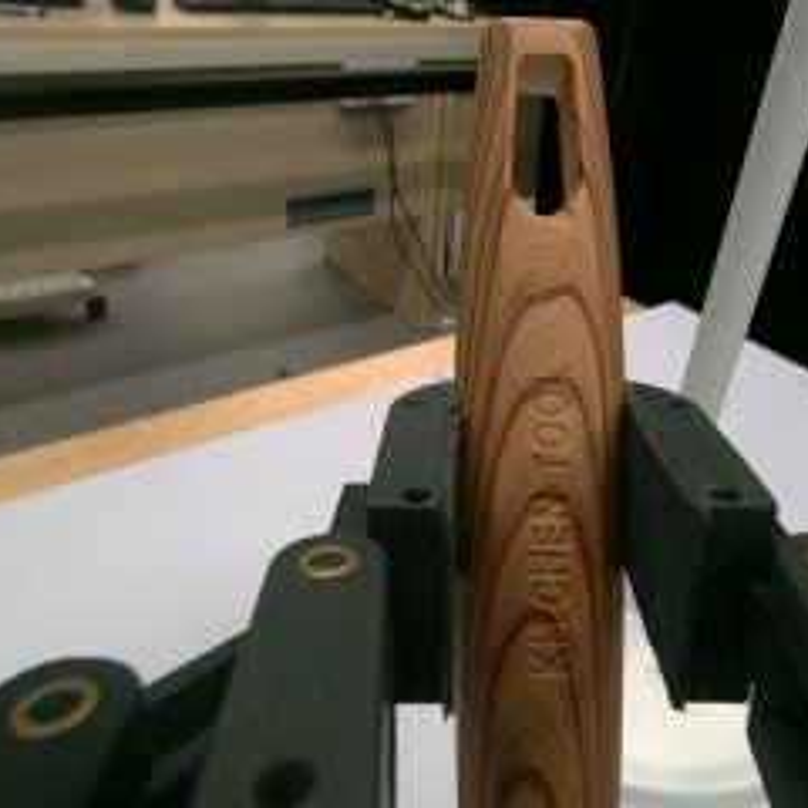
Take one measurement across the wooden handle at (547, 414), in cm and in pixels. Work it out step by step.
Real span: about 2.0 cm
Endpoints: (462, 414), (617, 414)
Span in the image = 617 - 462 = 155 px
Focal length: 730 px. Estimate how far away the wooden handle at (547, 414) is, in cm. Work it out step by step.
Depth = focal length * real span / span in the image = 730 * 2.0 / 155 = 9.4 cm
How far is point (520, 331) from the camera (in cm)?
9.5
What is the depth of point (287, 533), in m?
0.424
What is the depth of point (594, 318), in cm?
9.6
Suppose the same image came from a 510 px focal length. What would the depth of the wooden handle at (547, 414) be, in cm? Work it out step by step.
Depth = focal length * real span / span in the image = 510 * 2.0 / 155 = 6.6 cm
